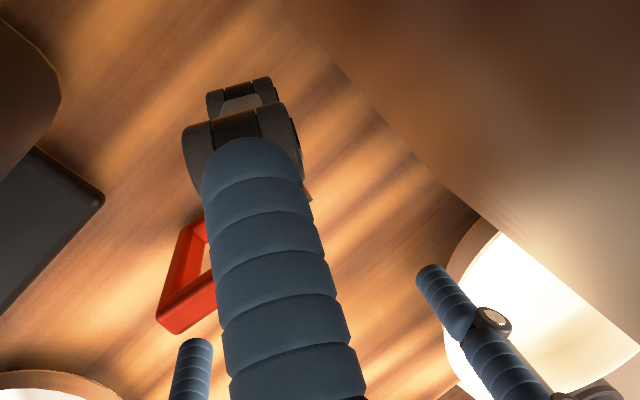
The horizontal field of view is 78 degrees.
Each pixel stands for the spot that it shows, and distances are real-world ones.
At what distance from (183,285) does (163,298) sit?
1.1 cm

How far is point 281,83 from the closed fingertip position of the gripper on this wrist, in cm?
10.4

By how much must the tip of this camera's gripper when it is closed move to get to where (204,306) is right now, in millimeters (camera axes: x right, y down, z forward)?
(-41, 21, 0)

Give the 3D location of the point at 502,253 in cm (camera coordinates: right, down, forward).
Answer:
(13.6, 4.0, 29.4)

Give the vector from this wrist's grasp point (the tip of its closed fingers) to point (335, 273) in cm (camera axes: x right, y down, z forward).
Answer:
(2.1, 2.7, 10.9)

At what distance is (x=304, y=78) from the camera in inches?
8.81

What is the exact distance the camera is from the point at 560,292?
0.32 m

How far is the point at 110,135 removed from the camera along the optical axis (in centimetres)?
21.8

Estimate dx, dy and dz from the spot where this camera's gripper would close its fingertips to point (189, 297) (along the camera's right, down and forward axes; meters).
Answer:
(-0.047, 0.017, -0.002)

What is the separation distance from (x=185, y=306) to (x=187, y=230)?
7.3 centimetres

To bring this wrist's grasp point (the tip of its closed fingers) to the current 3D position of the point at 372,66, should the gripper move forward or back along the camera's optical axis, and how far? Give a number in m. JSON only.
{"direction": "back", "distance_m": 0.050}

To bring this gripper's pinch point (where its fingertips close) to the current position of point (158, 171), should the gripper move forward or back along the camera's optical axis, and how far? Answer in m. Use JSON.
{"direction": "forward", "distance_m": 0.057}

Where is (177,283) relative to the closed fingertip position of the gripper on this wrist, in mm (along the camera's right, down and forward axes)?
(-59, 14, 15)

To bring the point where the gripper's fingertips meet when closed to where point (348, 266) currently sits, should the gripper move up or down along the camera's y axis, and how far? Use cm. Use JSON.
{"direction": "down", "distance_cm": 2.2}

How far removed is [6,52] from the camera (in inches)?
5.95

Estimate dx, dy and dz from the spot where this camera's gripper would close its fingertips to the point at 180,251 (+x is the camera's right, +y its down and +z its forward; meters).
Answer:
(-0.067, 0.003, 0.042)

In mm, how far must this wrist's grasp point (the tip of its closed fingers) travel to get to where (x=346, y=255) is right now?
109

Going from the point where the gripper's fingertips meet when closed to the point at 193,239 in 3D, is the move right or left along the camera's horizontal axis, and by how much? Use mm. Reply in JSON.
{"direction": "left", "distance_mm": 64}

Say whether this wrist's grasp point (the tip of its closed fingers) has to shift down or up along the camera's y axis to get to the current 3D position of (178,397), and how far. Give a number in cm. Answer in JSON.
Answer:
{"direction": "down", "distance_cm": 5.2}
